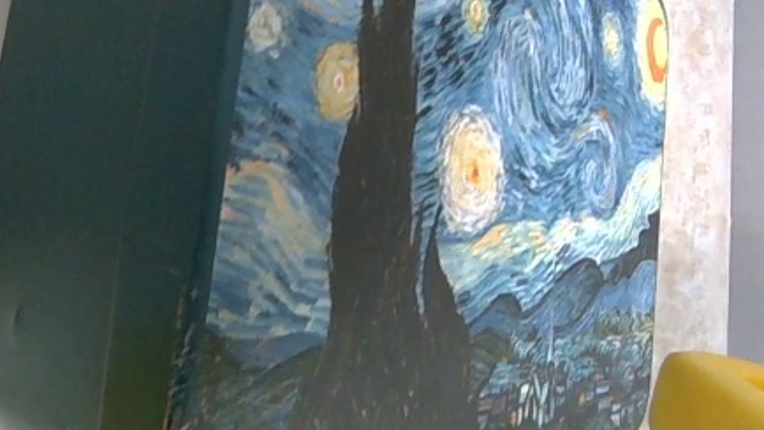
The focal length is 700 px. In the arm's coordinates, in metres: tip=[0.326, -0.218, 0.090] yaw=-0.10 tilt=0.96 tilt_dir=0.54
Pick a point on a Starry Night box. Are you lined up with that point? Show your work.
Starry Night box: at (308, 281)
Going straight down, the gripper lands at: (297, 378)
Offset right in the picture ≈ 0.002 m
Offset up in the picture ≈ 0.013 m
Picture right, in the arm's axes = (cos(yaw), sin(yaw)) = (cos(-0.10), sin(-0.10)) = (0.995, -0.100)
Picture up, in the arm's axes = (-sin(yaw), cos(yaw)) = (0.100, 0.995)
Move = offset right * picture right + offset up * picture up = 0.002 * (0.995, -0.100) + 0.013 * (0.100, 0.995) = (0.003, 0.013) m
Goal = tip + move = (0.326, -0.218) + (0.003, 0.013) = (0.329, -0.205) m
Distance to move = sqrt(0.003^2 + 0.013^2) = 0.013 m
Lined up (within 0.02 m)? 0.013 < 0.02, so yes
